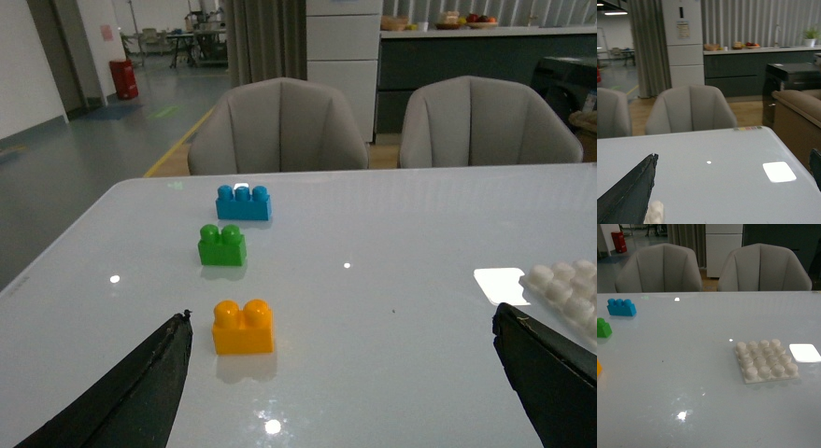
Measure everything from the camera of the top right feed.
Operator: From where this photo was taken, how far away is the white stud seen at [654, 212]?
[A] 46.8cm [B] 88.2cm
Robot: A
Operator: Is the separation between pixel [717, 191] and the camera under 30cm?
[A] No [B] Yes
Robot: A
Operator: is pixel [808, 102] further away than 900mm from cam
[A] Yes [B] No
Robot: A
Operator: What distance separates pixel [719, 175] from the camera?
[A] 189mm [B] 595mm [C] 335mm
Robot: B
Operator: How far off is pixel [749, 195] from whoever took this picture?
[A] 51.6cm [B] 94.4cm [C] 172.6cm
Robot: A
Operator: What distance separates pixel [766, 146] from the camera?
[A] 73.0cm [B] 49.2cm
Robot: A
